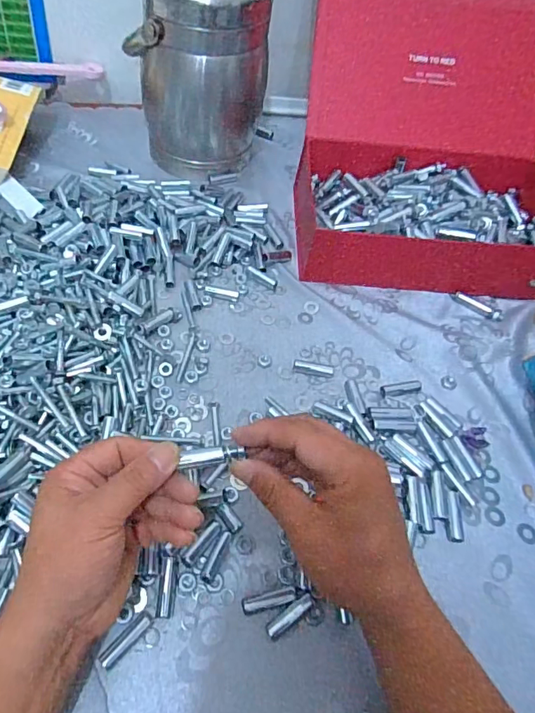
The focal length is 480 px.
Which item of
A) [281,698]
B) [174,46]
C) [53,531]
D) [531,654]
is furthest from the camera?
[174,46]

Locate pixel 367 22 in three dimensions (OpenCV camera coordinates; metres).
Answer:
(0.121, -0.415, 0.593)

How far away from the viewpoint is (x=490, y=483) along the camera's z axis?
45.4 centimetres

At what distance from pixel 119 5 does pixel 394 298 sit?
56.1 cm

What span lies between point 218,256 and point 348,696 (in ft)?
1.37

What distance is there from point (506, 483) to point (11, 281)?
49.5 cm

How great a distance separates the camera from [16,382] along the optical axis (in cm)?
39.9

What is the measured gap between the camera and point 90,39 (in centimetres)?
66.8

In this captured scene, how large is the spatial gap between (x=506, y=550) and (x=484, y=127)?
1.670 ft

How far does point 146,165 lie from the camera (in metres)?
0.65

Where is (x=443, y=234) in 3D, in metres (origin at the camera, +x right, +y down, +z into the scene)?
(0.195, -0.139, 0.560)

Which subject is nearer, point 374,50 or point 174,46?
point 174,46

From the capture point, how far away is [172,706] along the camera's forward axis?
317mm

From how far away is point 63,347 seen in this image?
41.8cm

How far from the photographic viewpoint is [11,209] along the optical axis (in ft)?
1.76

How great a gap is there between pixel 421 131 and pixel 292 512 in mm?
552

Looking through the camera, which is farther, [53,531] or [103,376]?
[103,376]

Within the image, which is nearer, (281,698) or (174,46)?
(281,698)

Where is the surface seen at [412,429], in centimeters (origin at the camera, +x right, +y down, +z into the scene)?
(12.9, 6.5, 45.9)

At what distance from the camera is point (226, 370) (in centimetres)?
47.4

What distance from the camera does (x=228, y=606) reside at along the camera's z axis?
1.170 feet

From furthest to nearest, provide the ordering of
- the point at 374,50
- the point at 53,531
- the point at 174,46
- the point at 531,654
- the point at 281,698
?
the point at 374,50
the point at 174,46
the point at 531,654
the point at 281,698
the point at 53,531

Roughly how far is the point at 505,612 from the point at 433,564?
0.06 m
